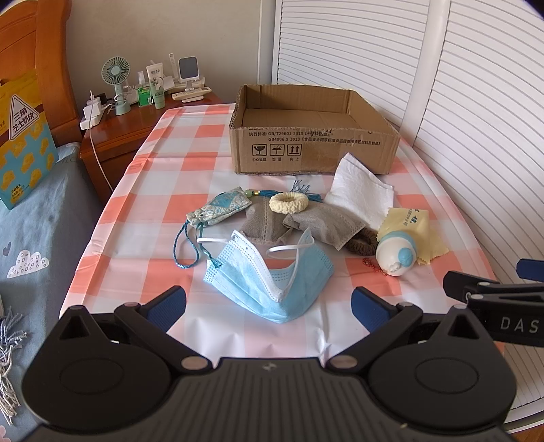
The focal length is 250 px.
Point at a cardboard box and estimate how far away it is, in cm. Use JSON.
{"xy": [286, 129], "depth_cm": 31.9}
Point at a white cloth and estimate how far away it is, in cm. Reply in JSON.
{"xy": [356, 190], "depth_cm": 32.8}
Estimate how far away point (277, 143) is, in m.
0.336
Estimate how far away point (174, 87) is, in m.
0.789
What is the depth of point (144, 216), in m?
0.313
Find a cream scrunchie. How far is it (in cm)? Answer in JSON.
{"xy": [286, 203], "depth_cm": 28.0}
